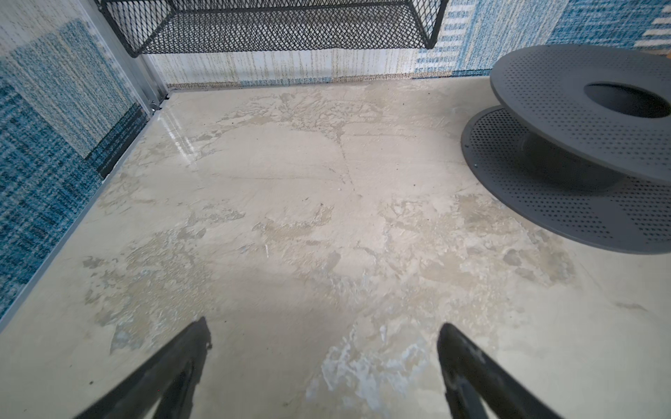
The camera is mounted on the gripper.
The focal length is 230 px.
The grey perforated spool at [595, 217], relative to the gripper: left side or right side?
right
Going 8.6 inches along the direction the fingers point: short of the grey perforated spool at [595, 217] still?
no
